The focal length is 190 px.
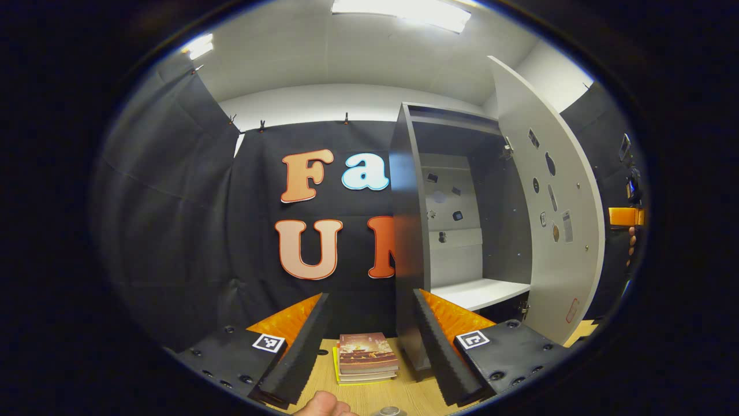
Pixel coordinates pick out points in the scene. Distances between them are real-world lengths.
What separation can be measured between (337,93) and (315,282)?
2082mm

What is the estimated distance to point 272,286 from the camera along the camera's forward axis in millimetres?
720

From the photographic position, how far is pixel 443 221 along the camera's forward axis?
2.137 feet

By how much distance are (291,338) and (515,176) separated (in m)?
0.665

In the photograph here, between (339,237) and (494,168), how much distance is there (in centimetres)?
70.4

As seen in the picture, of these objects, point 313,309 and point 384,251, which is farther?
point 384,251

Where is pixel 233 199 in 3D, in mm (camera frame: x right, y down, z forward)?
(-691, -64, 760)

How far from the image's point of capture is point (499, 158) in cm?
51.4

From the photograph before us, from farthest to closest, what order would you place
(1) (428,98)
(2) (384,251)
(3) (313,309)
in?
(1) (428,98) → (2) (384,251) → (3) (313,309)

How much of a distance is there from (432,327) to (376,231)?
0.689 metres

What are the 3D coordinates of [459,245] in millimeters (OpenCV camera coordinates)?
(340, 150, 623)

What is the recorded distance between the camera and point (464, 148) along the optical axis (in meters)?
0.659

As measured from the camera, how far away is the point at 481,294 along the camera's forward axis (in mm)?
390

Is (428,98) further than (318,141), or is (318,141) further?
(428,98)

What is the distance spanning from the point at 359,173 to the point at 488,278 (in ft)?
2.539

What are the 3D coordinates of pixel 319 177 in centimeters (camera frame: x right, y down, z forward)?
(-23.9, -18.6, 86.4)

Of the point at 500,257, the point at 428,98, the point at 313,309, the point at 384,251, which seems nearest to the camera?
the point at 313,309

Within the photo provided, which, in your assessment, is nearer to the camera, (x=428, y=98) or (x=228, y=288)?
(x=228, y=288)

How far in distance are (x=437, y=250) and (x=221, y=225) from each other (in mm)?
973

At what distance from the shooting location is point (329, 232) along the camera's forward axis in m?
0.779

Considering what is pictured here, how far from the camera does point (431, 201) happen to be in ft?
2.212

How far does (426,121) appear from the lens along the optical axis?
1.653ft

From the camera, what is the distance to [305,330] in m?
0.090
